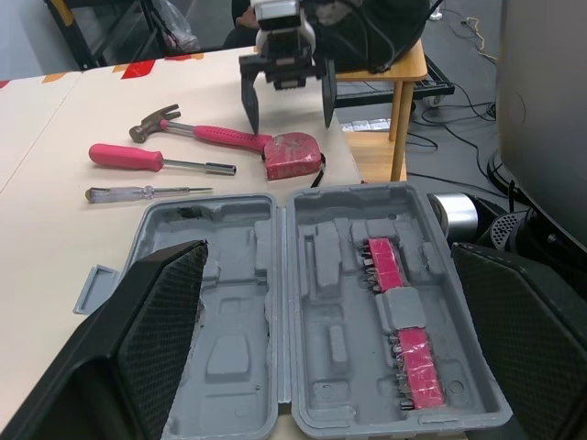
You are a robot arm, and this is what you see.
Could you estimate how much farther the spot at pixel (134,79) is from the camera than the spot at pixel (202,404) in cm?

The spot at pixel (134,79) sits 33.8 cm further back.

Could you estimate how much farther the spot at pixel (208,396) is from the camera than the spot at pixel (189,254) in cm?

The spot at pixel (208,396) sits 12.6 cm further back.

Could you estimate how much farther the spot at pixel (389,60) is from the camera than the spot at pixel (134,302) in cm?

The spot at pixel (389,60) sits 82.8 cm further back.

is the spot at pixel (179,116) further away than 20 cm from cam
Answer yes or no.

yes

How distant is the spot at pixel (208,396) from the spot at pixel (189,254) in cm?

~16.1 cm

